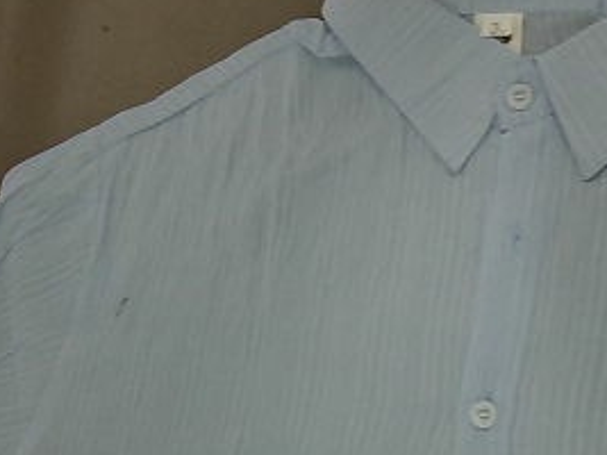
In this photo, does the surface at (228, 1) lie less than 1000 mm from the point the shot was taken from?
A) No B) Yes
B) Yes
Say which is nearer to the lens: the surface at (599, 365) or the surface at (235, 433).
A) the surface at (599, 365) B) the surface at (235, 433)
A) the surface at (599, 365)
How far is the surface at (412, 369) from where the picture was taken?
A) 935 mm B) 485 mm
B) 485 mm
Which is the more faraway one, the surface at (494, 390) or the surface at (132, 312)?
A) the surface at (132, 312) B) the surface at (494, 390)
A) the surface at (132, 312)
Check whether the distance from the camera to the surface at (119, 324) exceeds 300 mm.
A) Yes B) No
A) Yes
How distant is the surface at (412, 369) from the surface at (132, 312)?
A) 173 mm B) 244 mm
A) 173 mm
